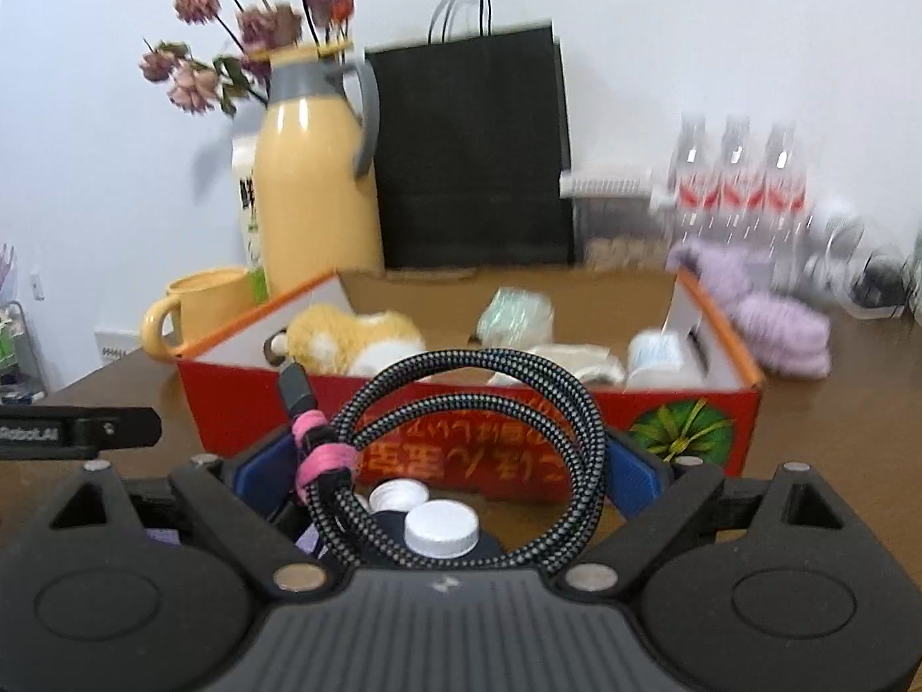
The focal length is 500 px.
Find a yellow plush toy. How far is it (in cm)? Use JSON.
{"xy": [330, 340], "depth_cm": 33.7}
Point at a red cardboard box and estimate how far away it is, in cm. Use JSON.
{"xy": [486, 452], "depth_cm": 23.5}
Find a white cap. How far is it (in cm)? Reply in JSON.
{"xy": [441, 527], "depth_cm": 18.3}
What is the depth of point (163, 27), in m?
0.770
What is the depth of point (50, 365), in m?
1.315
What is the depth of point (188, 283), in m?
0.498
